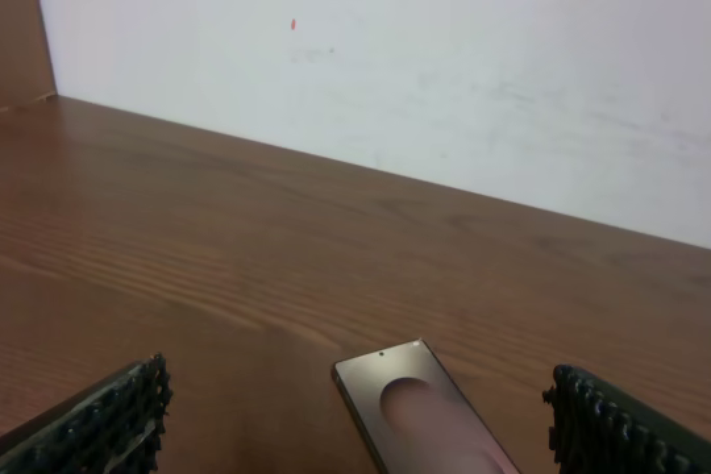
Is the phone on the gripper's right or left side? right
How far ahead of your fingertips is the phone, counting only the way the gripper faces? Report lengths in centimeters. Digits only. 12.1
